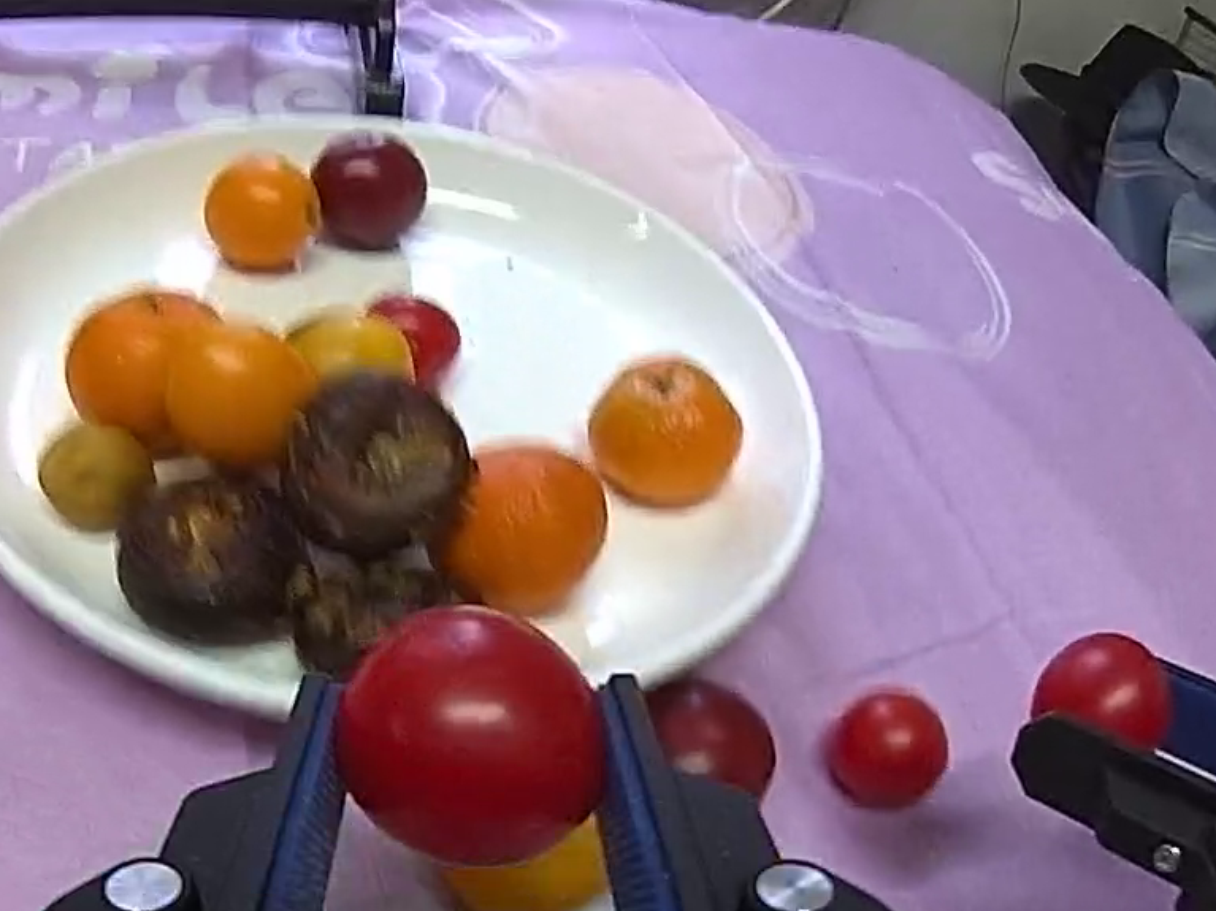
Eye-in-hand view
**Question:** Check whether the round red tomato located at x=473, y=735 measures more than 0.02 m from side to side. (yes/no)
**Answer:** yes

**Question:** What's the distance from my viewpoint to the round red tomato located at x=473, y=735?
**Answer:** ~0.104 m

